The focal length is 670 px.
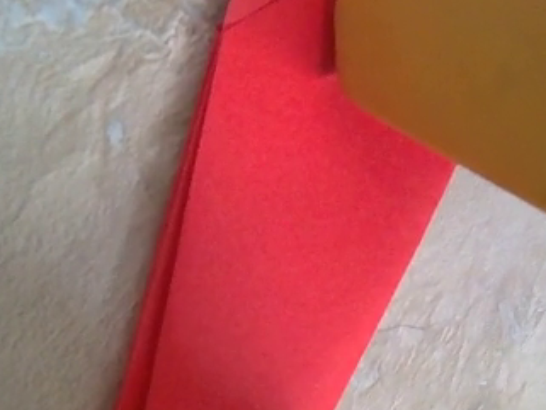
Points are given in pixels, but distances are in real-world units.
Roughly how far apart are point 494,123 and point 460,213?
5.9 cm

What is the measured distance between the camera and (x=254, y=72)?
0.084 metres

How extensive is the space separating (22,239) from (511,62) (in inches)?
2.07

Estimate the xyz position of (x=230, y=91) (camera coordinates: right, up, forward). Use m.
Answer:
(-0.005, 0.014, 0.082)

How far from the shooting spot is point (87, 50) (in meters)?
0.070

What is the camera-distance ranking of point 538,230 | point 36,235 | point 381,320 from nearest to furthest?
1. point 36,235
2. point 381,320
3. point 538,230

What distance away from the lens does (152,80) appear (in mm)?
76

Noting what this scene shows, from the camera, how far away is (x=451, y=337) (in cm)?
13.3

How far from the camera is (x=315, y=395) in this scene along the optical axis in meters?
0.102

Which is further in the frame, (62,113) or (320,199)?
(320,199)

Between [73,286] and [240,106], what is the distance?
0.030 meters

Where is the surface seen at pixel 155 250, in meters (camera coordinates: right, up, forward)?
(-0.014, -0.006, 0.080)

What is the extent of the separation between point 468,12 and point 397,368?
7.1cm

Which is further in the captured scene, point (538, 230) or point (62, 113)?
point (538, 230)

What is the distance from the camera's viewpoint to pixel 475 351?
0.462 feet

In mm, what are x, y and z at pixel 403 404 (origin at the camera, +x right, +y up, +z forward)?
(25, -38, 124)

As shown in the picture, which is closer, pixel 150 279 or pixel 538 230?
pixel 150 279

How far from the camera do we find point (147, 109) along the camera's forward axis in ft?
0.250

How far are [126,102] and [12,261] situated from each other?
0.021 meters

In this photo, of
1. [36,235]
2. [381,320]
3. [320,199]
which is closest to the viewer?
[36,235]

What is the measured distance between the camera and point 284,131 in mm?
88

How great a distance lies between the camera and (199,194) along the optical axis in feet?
0.268
